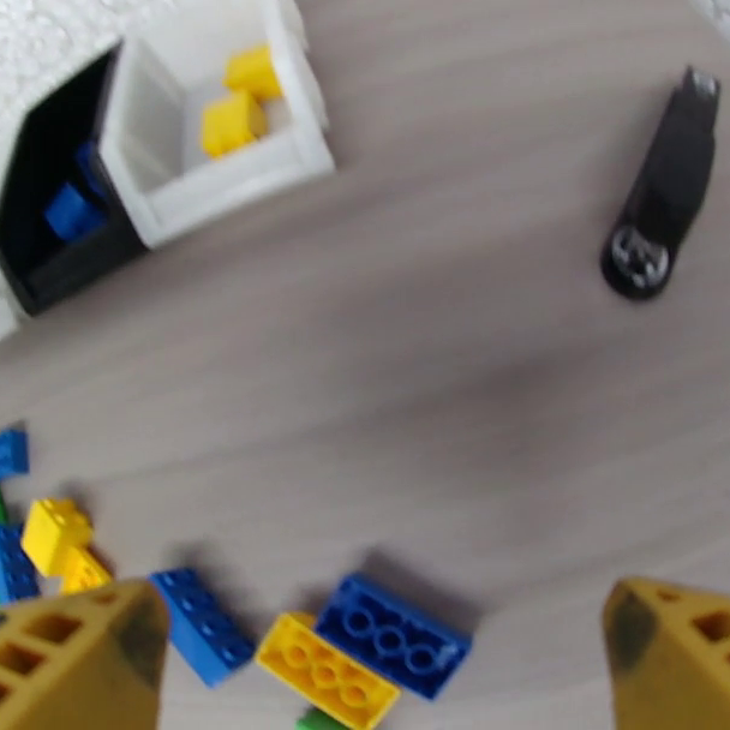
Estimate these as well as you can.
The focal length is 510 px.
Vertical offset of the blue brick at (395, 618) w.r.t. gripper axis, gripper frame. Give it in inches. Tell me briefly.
4.0 inches down in the tool frame.

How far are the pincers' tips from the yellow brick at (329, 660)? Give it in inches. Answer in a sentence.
That's about 5.3 inches.

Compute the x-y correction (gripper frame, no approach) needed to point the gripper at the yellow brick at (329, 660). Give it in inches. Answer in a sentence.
Move the gripper 1.2 inches left and 4.7 inches down.

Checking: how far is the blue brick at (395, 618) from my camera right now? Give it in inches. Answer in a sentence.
That's 7.8 inches.

